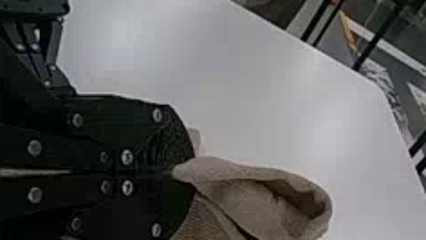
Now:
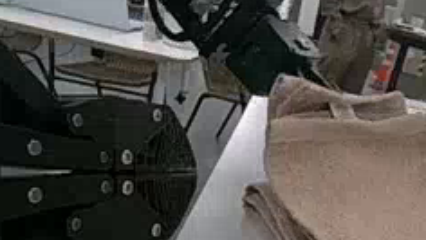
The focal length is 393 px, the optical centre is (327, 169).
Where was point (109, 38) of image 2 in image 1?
out of view
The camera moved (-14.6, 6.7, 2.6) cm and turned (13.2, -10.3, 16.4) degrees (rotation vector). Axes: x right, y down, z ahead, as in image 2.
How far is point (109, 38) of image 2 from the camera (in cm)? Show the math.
Match in image 1: out of view, so can't triangulate
Estimated depth ≈ 120.1 cm
